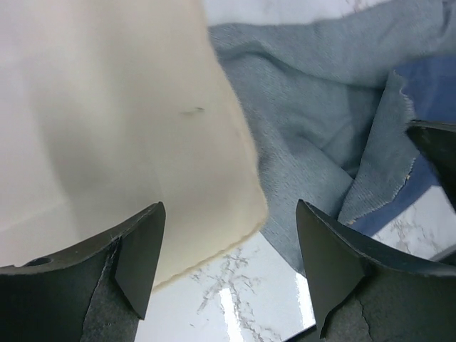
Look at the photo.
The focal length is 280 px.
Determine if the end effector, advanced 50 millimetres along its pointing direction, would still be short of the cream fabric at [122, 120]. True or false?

True

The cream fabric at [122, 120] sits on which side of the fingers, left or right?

Left

